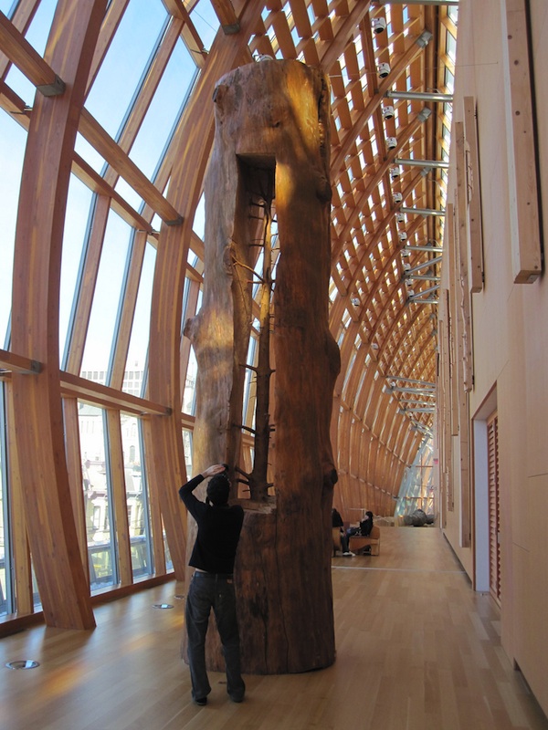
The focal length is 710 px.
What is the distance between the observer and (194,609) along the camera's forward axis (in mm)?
4309

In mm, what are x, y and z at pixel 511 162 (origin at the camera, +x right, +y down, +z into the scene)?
(1345, -1144, 4008)

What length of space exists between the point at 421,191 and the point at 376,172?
6.46 meters

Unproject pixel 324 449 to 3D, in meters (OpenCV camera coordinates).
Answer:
(0.39, 0.66, 5.50)

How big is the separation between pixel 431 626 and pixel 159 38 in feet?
25.9

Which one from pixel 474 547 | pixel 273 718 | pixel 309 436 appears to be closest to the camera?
pixel 273 718

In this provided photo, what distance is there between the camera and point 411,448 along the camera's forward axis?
173 feet

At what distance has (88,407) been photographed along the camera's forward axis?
892cm

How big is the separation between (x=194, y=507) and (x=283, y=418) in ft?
3.86

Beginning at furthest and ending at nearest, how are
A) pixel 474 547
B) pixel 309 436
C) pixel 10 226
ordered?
1. pixel 474 547
2. pixel 10 226
3. pixel 309 436

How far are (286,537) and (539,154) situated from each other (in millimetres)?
2991

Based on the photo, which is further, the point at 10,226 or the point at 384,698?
the point at 10,226

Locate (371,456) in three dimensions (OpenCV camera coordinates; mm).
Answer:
(4831, 4559, 35219)

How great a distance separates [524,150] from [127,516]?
7164mm

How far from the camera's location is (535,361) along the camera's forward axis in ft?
13.7

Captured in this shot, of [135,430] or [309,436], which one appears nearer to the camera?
[309,436]

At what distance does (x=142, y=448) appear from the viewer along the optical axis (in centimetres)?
1057

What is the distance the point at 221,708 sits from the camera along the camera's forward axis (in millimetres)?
4137

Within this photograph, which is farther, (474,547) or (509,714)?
(474,547)

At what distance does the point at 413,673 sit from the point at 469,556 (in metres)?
5.56

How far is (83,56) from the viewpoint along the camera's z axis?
6.49 meters

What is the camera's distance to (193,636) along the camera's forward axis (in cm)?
423

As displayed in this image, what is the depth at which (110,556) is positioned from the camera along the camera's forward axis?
29.7 ft
